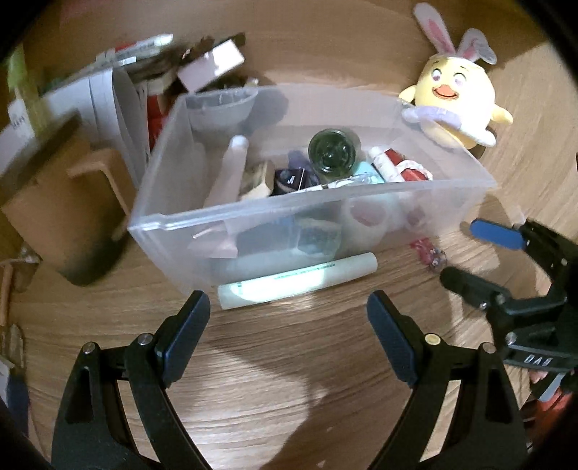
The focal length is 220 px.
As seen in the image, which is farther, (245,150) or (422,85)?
(422,85)

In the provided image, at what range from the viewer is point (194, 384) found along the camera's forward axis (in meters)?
0.101

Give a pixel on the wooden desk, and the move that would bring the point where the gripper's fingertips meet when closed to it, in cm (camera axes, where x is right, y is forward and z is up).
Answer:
(289, 379), offset (0.0, -2.2, -5.0)

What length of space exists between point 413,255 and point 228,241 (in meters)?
0.149

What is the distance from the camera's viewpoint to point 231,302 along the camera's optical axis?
4.89 inches

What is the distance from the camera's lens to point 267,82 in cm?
27.5

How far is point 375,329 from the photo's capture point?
0.093 meters

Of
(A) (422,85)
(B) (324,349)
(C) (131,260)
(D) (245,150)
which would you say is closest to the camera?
(B) (324,349)

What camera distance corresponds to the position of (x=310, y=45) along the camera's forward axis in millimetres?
238

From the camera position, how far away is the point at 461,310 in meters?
0.135

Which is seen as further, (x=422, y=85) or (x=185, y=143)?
(x=422, y=85)

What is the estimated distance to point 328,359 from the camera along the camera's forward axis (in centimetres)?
11.7

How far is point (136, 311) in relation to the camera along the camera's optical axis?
0.401ft

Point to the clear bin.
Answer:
[253,224]

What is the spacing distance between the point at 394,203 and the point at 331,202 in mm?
42

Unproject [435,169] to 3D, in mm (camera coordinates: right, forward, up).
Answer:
(160, 197, 71)

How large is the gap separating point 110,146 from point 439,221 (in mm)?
284

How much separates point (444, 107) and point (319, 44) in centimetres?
21.2

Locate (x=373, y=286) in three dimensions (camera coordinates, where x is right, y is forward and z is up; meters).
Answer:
(0.061, 0.148, -0.038)
